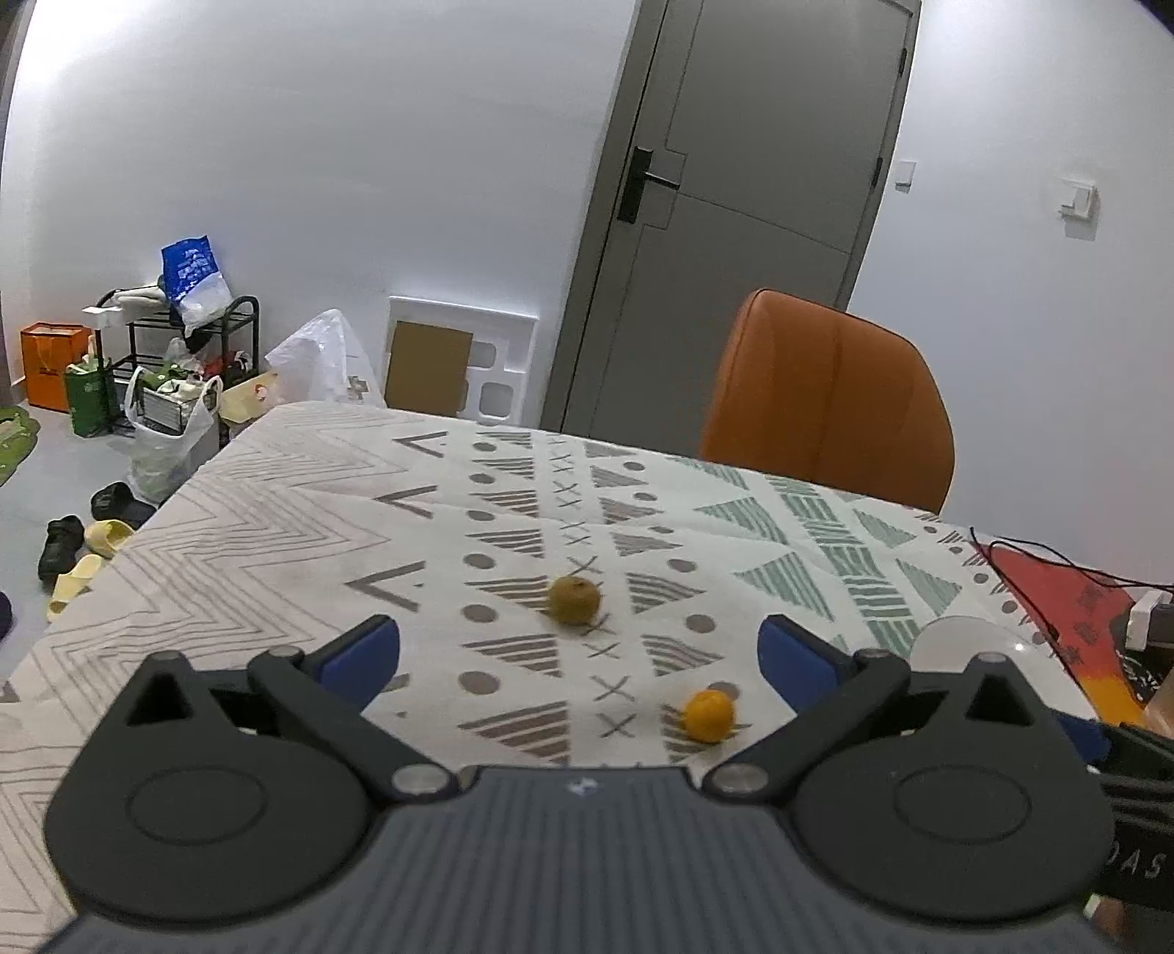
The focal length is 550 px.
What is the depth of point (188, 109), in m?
1.084
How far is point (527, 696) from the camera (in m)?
0.230
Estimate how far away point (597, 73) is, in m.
1.205
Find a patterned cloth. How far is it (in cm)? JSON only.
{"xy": [332, 514], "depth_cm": 31.4}
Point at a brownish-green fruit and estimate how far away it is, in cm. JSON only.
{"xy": [572, 597], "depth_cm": 27.6}
